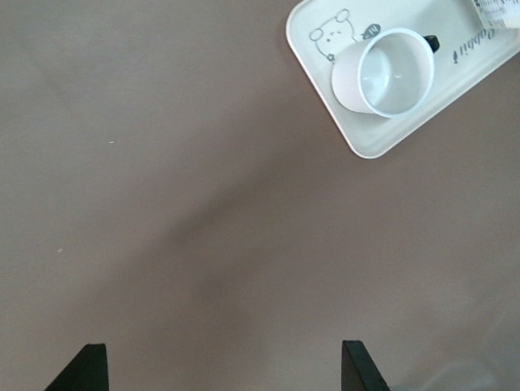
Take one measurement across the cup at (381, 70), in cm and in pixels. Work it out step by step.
Real size ≈ 11.8 cm
Edges: (335, 61), (433, 80)
Size in pixels = √((433 - 335)² + (80 - 61)²) = 100 px
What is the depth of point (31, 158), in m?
0.454
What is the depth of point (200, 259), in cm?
52.6
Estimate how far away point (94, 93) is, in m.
0.454
